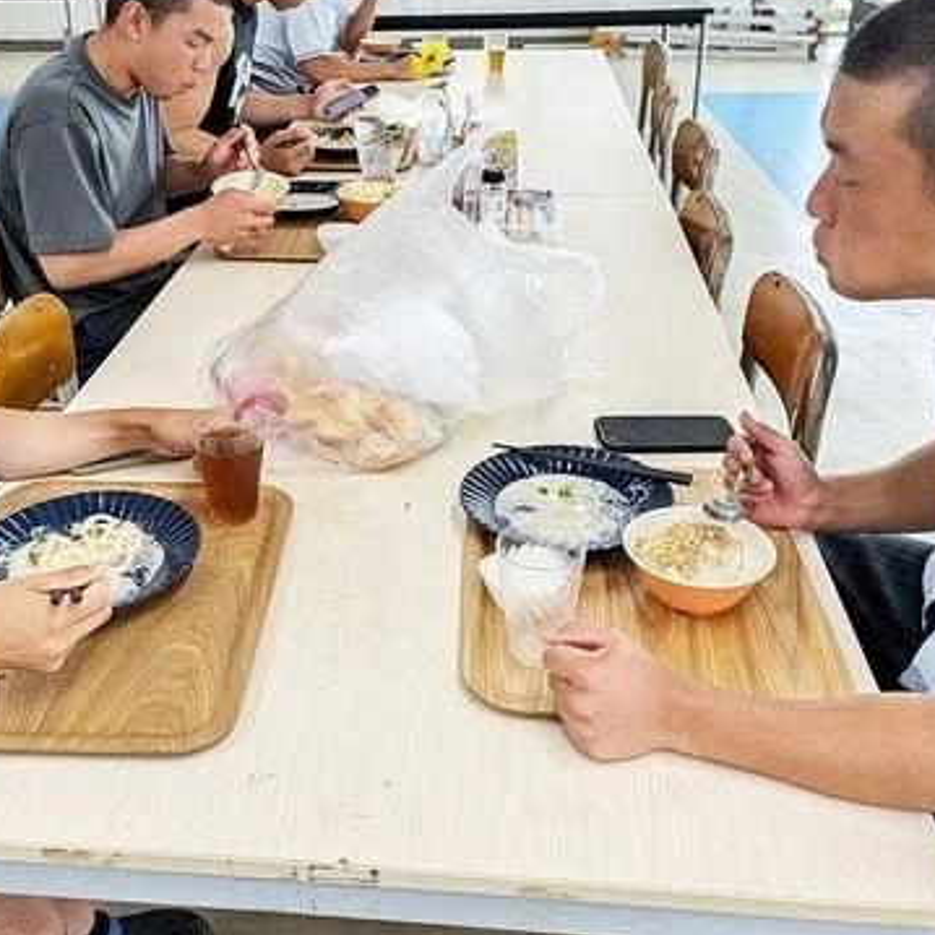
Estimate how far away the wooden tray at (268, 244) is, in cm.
220.9
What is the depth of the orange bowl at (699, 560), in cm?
111.8
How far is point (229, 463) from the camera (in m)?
1.24
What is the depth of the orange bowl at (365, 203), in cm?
238.9
